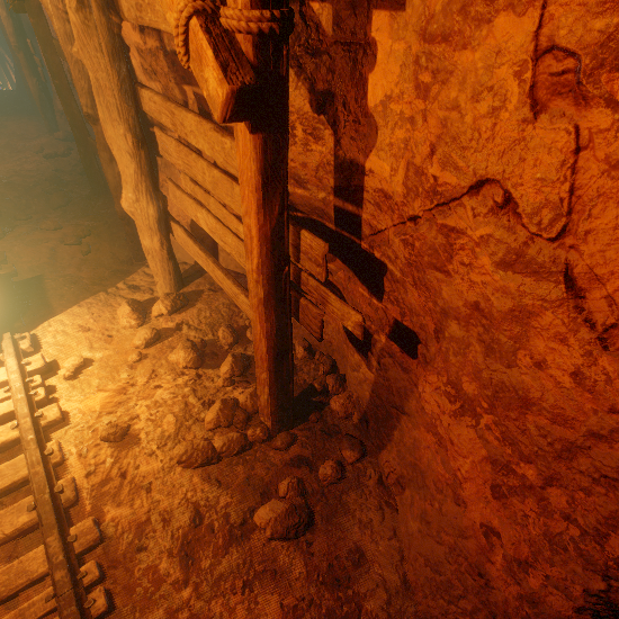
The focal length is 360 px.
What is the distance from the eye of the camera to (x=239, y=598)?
242cm

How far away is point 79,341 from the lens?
424 cm

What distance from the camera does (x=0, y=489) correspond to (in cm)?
286

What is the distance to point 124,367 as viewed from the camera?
13.2 ft

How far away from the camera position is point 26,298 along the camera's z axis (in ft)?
15.1

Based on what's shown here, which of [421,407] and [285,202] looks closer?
[285,202]

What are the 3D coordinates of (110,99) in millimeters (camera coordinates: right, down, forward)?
(-1806, -1911, 3447)

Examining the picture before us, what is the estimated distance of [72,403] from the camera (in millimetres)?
3616

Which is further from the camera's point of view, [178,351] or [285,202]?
[178,351]

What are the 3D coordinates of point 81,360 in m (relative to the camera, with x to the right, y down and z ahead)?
(-2.45, 0.56, 3.98)

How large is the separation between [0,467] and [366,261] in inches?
132

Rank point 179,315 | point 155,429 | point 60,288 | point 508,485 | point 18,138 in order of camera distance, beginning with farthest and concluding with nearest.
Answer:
1. point 18,138
2. point 60,288
3. point 179,315
4. point 155,429
5. point 508,485

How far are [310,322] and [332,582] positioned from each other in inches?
74.5

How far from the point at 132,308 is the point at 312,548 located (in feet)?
10.9

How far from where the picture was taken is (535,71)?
3.90 feet

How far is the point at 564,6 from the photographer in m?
1.05

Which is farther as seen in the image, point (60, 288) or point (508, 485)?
point (60, 288)

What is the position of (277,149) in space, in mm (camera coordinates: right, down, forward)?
(-148, -759, 1748)

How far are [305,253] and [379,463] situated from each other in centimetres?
197

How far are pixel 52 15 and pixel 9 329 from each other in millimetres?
3238

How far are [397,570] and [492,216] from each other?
2.42 m

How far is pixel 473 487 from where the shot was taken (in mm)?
2004

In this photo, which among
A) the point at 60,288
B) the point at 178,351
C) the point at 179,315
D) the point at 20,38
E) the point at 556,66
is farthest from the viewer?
the point at 20,38
